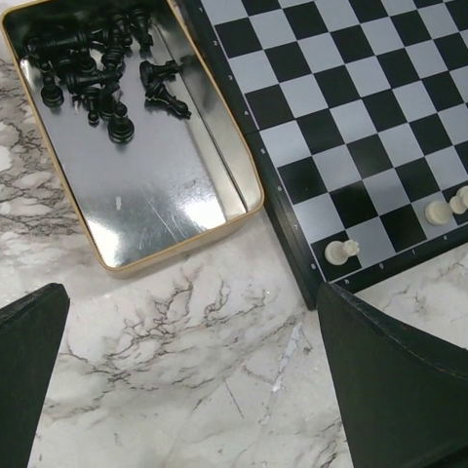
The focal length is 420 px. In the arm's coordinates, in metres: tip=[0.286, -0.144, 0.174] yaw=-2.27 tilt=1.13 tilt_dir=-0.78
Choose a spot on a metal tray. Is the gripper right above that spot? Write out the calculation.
Metal tray: pixel (166, 189)
Going straight down, the gripper lands at: (160, 320)
Error right in the image ≈ 0.001 m
Error up in the image ≈ 0.096 m
Image right, in the arm's axes = (cos(yaw), sin(yaw)) = (cos(-2.27), sin(-2.27)) = (-0.644, -0.765)
Image up, in the arm's axes = (-sin(yaw), cos(yaw)) = (0.765, -0.644)
Move = error right × image right + error up × image up = 0.001 × (-0.644, -0.765) + 0.096 × (0.765, -0.644) = (0.073, -0.063) m
Target = tip + move = (0.286, -0.144) + (0.073, -0.063) = (0.359, -0.207) m
Length of the move = √(0.073² + (-0.063)²) = 0.096 m
Lined up (within 0.02 m)? 0.096 ≥ 0.02, so no
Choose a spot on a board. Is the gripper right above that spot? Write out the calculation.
Board: pixel (370, 85)
Going straight down, the gripper lands at: (160, 320)
Error right in the image ≈ 0.167 m
Error up in the image ≈ 0.194 m
Image right, in the arm's axes = (cos(yaw), sin(yaw)) = (cos(-2.27), sin(-2.27)) = (-0.644, -0.765)
Image up, in the arm's axes = (-sin(yaw), cos(yaw)) = (0.765, -0.644)
Move = error right × image right + error up × image up = 0.167 × (-0.644, -0.765) + 0.194 × (0.765, -0.644) = (0.041, -0.253) m
Target = tip + move = (0.286, -0.144) + (0.041, -0.253) = (0.327, -0.397) m
Length of the move = √(0.041² + (-0.253)²) = 0.256 m
Lined up (within 0.02 m)? 0.256 ≥ 0.02, so no
